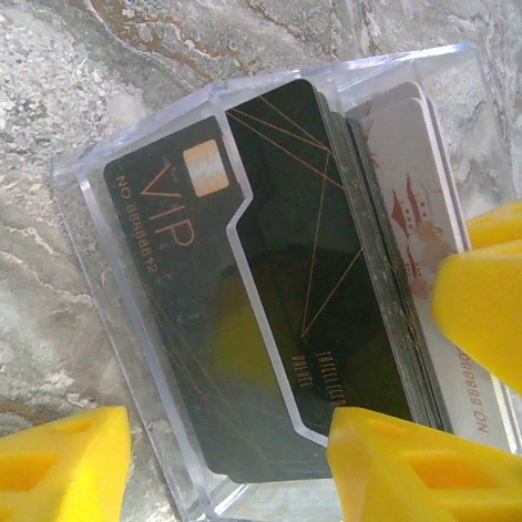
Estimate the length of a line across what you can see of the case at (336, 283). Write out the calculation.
Real span ≈ 8.8 cm
Endpoints: (121, 365), (467, 234)
Span in pixels = √((467 − 121)² + (365 − 234)²) = 370 px
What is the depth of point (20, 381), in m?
0.10
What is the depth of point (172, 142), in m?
0.10
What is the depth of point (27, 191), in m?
0.10
